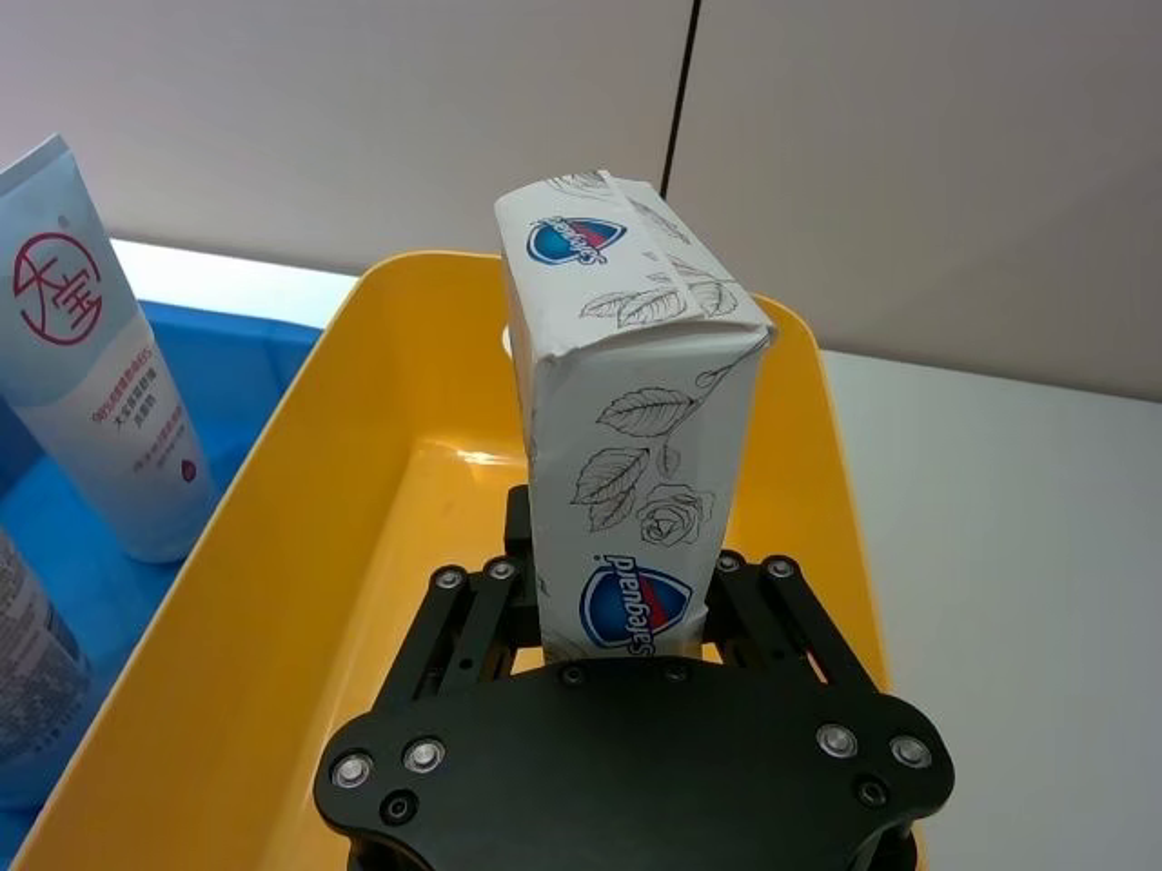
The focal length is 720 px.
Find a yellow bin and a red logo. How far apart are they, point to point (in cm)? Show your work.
Yellow bin: pixel (373, 481), depth ≈ 32.6 cm
Red logo: pixel (55, 271), depth ≈ 22.6 cm
Gap in the image plane ≈ 10.4 cm
Depth gap = 32.6 - 22.6 = 10.0 cm
Distance = sqrt(gap in the image plane^2 + depth gap^2) = sqrt(10.4^2 + 10.0^2) = 14.4 cm
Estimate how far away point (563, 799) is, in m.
0.101
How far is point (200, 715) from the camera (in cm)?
19.7
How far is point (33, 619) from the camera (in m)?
0.223
